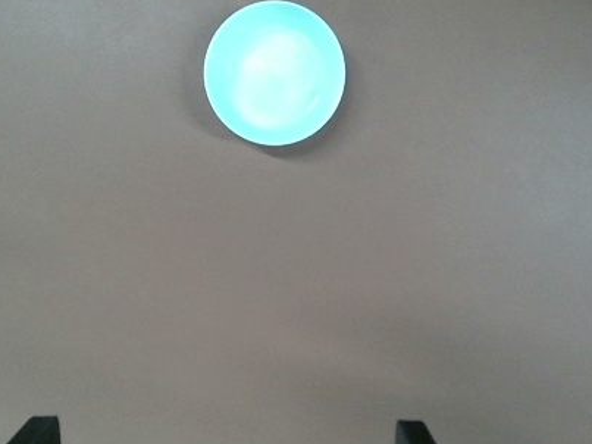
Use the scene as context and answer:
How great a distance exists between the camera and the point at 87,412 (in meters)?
0.57

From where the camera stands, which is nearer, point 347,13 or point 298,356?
point 347,13

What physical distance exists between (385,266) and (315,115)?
0.529 ft

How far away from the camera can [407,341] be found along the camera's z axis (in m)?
0.57

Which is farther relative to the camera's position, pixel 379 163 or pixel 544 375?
pixel 544 375

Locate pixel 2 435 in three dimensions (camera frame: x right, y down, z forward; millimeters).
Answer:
(-303, 221, 569)

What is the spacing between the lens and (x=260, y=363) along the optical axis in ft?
1.86

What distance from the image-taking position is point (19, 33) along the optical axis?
0.51 meters

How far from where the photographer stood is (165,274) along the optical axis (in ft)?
1.80

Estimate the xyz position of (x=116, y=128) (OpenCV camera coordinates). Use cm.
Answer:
(-16.9, -8.8, 52.8)

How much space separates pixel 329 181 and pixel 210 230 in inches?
4.84

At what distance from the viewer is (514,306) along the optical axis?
566 millimetres

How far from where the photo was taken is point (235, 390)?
569 millimetres

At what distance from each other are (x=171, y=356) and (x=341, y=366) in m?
0.17

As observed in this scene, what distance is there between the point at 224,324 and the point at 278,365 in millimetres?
69

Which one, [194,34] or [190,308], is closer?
[194,34]

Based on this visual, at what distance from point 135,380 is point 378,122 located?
0.35m

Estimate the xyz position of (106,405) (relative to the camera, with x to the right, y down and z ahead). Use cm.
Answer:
(-19.3, 18.6, 56.7)

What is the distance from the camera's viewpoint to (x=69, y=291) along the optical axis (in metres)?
0.55

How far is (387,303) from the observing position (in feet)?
1.84

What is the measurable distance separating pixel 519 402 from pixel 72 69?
0.54 metres
